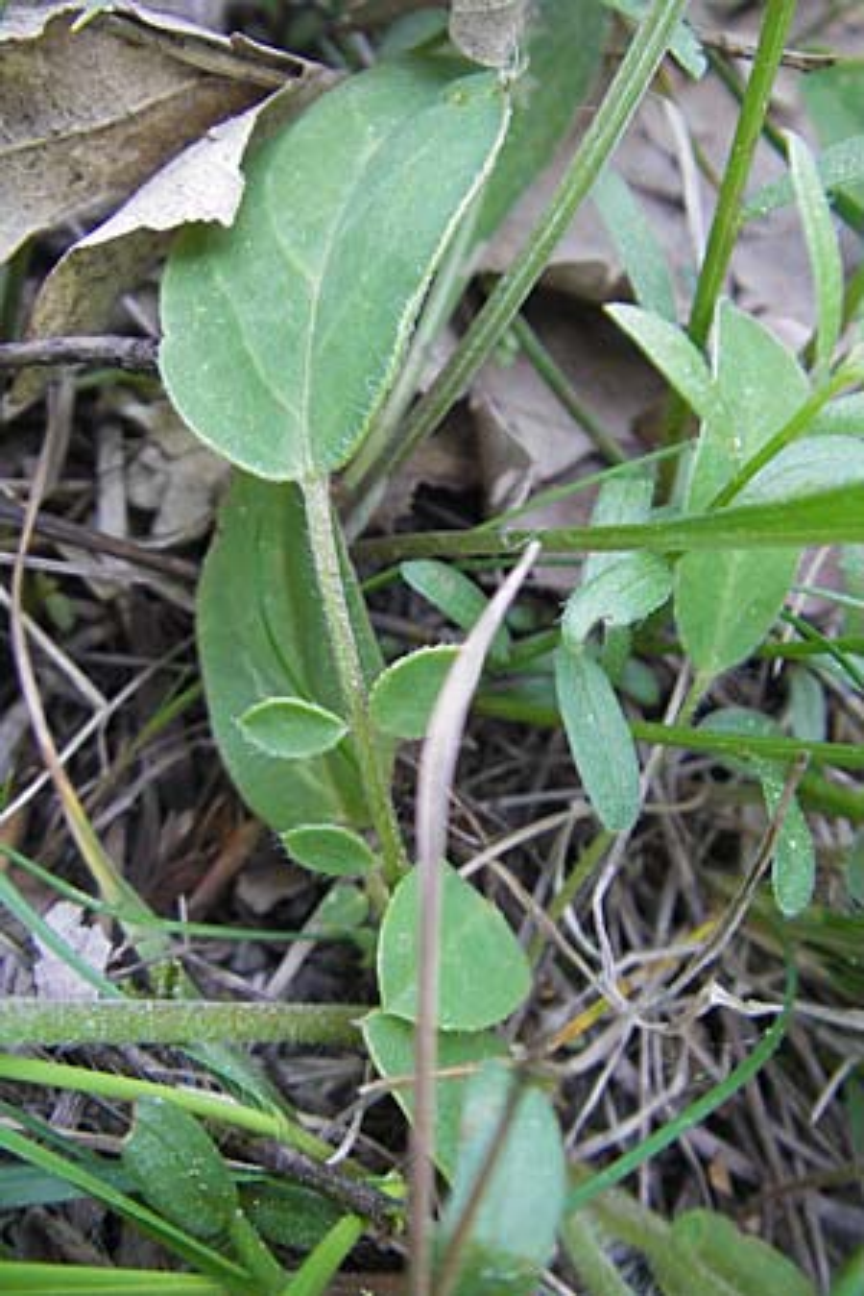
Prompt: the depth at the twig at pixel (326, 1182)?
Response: The twig at pixel (326, 1182) sits about 9.3 in away.

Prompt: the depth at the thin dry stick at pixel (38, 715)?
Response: The thin dry stick at pixel (38, 715) sits about 10.4 in away.

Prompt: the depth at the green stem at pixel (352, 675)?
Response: The green stem at pixel (352, 675) sits about 9.6 in away.

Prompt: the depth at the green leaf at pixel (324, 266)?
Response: The green leaf at pixel (324, 266) sits about 9.9 in away.

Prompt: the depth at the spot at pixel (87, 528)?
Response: The spot at pixel (87, 528) sits about 11.1 in away.

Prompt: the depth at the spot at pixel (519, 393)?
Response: The spot at pixel (519, 393) sits about 11.7 in away.

